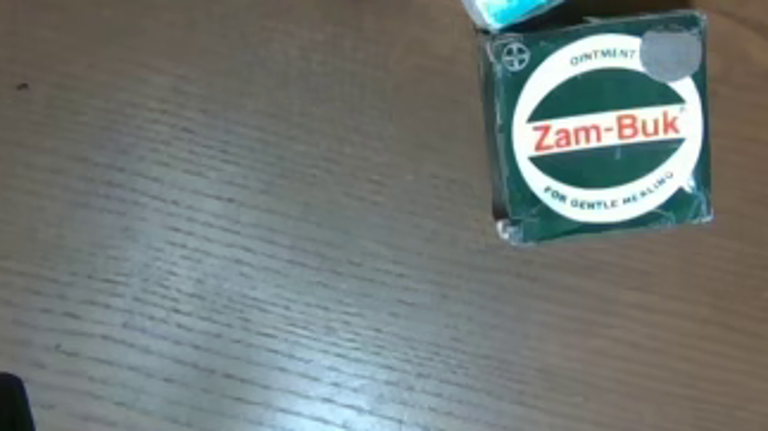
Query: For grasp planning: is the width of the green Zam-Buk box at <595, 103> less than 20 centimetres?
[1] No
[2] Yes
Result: 2
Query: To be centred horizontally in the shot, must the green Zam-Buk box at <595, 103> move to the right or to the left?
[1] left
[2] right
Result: 1
